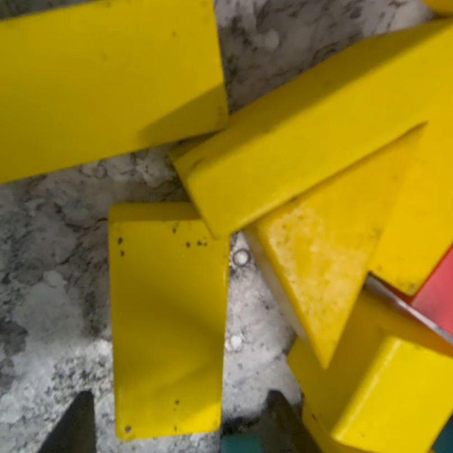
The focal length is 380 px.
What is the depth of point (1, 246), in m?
0.10
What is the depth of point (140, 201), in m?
0.10
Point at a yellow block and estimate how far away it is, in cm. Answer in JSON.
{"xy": [167, 257], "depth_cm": 9.0}
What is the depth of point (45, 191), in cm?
9.6
